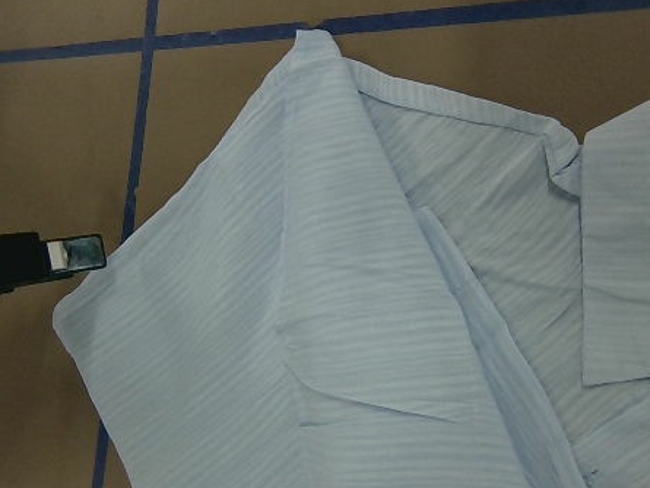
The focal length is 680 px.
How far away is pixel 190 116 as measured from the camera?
1.449ft

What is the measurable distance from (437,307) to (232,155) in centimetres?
15.8

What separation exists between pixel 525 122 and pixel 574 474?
173mm

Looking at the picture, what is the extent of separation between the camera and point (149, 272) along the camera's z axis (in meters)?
0.435

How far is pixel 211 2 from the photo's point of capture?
441 millimetres

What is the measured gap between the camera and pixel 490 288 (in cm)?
33.9

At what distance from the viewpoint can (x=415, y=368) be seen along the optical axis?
35.3cm

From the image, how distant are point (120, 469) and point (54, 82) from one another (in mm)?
283

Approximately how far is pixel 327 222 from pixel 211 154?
0.296 feet

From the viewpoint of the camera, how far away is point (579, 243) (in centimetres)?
32.4

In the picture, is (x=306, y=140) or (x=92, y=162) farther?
(x=92, y=162)

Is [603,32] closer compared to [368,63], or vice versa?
[603,32]

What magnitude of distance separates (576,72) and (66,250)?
11.67 inches

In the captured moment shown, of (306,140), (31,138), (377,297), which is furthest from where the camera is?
(31,138)

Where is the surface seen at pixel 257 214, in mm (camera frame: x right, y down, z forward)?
(-40, -18, 406)

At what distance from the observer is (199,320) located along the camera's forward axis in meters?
0.414

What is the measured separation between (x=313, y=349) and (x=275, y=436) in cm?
5.5

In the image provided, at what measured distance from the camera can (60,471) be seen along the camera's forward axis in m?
0.472

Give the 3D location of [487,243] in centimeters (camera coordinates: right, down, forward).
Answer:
(8.3, 0.0, 34.3)

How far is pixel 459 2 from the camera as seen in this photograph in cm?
36.5

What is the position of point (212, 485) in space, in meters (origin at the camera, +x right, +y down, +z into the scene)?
(-0.067, 0.143, 0.398)

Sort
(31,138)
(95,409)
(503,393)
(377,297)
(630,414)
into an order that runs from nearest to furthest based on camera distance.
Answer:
(630,414) < (503,393) < (377,297) < (95,409) < (31,138)

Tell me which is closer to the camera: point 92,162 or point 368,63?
point 368,63
